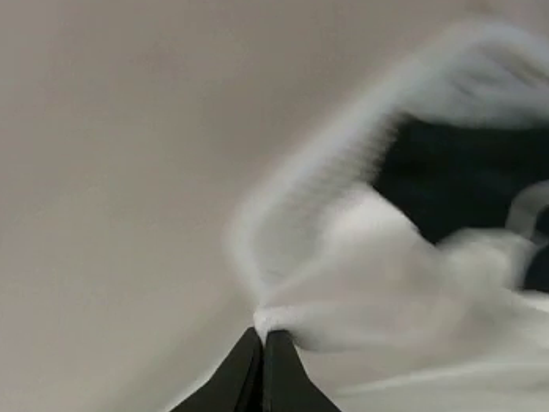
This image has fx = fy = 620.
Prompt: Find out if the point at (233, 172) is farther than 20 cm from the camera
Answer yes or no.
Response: yes

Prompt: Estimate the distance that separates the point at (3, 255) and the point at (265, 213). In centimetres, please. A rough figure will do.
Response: 19 cm

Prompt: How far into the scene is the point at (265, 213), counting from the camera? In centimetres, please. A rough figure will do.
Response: 48 cm

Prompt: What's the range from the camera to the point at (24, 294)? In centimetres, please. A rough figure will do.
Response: 45 cm

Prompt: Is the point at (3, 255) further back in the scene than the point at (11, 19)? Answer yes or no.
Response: yes

